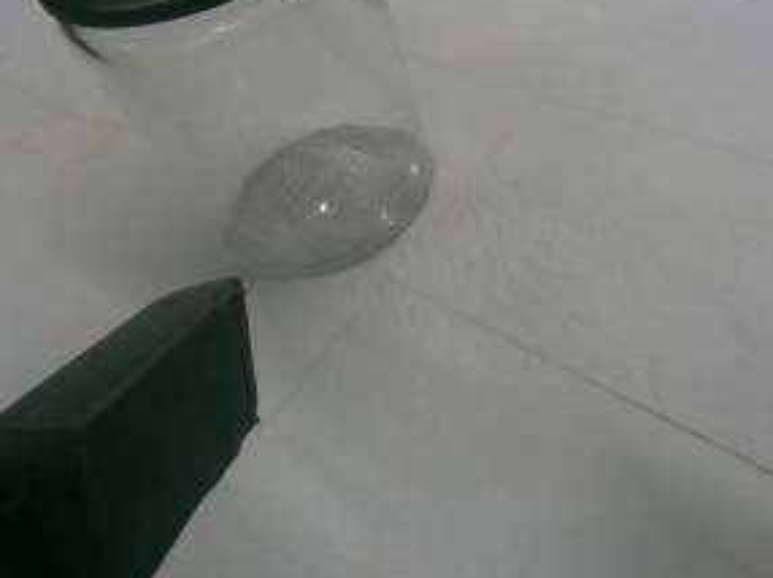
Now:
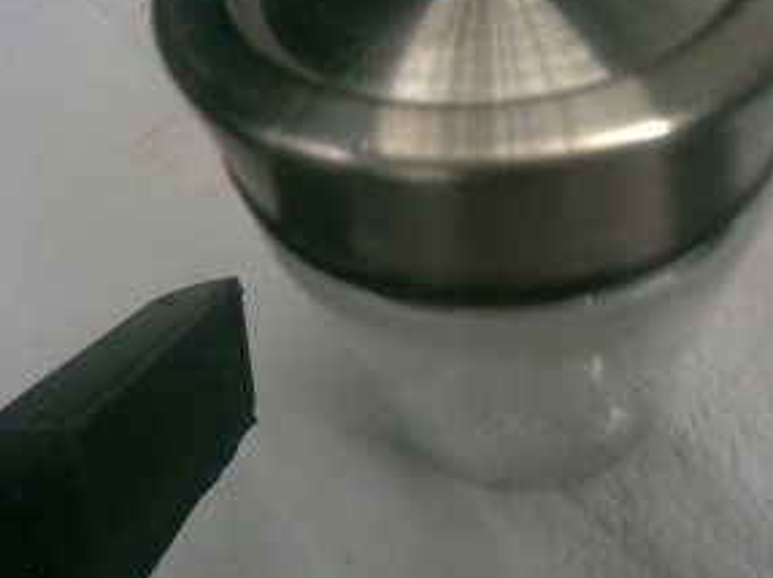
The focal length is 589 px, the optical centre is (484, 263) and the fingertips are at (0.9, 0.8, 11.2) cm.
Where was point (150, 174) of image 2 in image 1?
[29, 162]
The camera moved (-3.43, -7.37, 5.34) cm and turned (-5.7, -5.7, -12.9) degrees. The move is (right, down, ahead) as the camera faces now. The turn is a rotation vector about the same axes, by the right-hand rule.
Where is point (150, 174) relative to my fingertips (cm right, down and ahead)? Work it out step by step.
Same point in image 1: (29, 162)
Lens distortion: small
With the camera's turn undone = (29, 162) rotated by (5.7, 5.7, 12.9) degrees = (142, 20)
Parallax in y = 20 - 174 = -154 px
Pixels from centre = 20 - 263 = -243 px
Depth = (focal length * move down - pixels from centre * move ahead) / parallax = (589 * (-7.37) - (-243) * 5.34) / (-154) = (-4340.93 - (-1297.62)) / (-154) = -3043.31 / (-154) = 19.8 cm
Right of the camera = (x - centre x) * depth / focal length = (150 - 484) * 19.8 / 589 = -11.2 cm
Down from the camera = (y - centre y) * depth / focal length = (174 - 263) * 19.8 / 589 = -3.0 cm
Offset = (right, down, depth) - fingertips = (-11.2, -3.0, 19.8) - (0.9, 0.8, 11.2) = (-12.1, -3.8, 8.6) cm
Between the fingers? no
